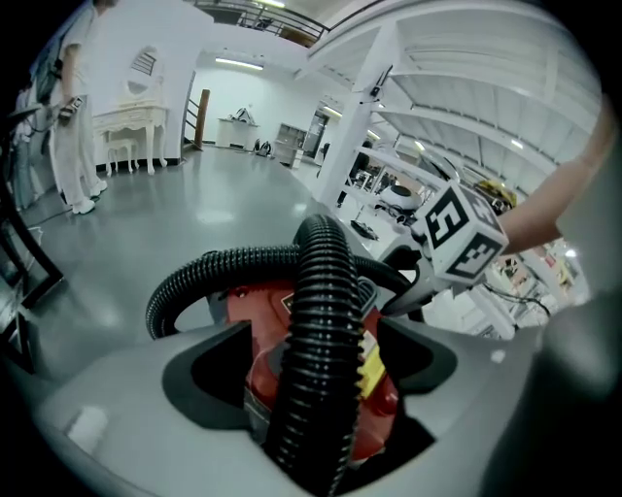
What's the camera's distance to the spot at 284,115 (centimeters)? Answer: 350.4cm.
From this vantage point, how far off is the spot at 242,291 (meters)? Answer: 0.148m.
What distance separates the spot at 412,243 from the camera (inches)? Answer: 8.2in.
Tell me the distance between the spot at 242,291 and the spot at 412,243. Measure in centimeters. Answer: 24.8cm.
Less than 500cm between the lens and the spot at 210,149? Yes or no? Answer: Yes.
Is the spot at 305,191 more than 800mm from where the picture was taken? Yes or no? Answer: Yes.
